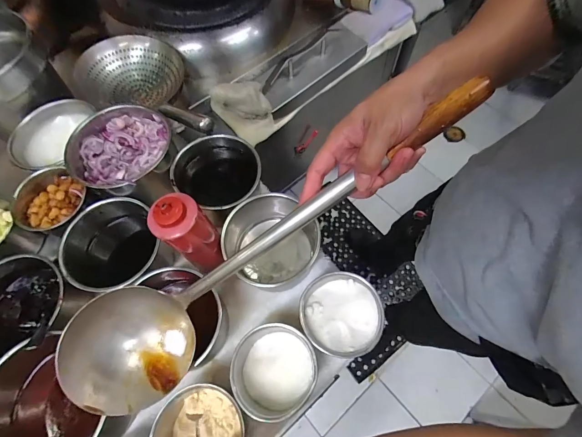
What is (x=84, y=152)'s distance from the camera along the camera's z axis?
0.513 m

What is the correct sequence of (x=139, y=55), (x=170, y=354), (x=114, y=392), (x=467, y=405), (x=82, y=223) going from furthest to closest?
1. (x=467, y=405)
2. (x=139, y=55)
3. (x=82, y=223)
4. (x=170, y=354)
5. (x=114, y=392)

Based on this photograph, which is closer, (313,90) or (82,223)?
(82,223)

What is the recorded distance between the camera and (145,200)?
53.9 cm

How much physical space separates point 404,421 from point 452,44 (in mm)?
1174

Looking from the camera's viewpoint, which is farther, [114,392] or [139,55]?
[139,55]

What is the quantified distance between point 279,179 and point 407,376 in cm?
83.2

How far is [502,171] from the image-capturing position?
0.322 m

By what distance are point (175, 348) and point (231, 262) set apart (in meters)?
0.153

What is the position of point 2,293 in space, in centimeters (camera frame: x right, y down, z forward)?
(-44.3, 11.6, 47.2)

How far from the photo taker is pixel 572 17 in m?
0.306

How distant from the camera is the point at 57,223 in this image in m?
0.487

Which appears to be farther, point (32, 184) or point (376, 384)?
point (376, 384)

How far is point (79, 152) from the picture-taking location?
0.509m

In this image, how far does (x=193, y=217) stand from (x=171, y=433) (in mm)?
318

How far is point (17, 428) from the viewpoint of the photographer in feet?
1.294

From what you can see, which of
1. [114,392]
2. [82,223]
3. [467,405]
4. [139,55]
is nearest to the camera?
[114,392]

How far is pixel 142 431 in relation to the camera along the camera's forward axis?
1.457 feet

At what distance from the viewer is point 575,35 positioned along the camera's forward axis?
321 millimetres

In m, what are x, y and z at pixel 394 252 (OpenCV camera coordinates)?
(0.414, 0.136, 1.235)

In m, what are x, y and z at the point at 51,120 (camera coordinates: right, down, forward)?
(-0.449, -0.183, 0.577)

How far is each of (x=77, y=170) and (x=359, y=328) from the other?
51.9 centimetres

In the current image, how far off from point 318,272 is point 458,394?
0.895 m
